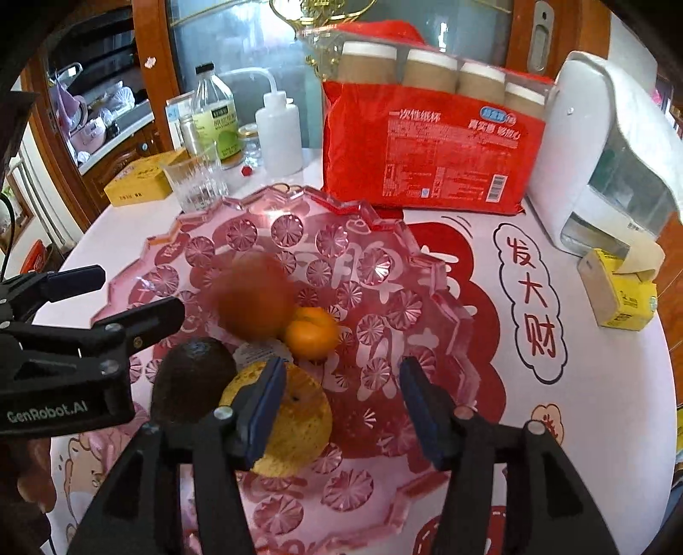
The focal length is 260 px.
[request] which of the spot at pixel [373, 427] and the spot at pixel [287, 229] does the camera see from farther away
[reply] That would be the spot at pixel [287, 229].
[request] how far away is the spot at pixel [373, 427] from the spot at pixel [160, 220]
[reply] Around 15.4 inches, point to point.
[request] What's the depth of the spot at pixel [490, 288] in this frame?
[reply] 9.6 inches from the camera.
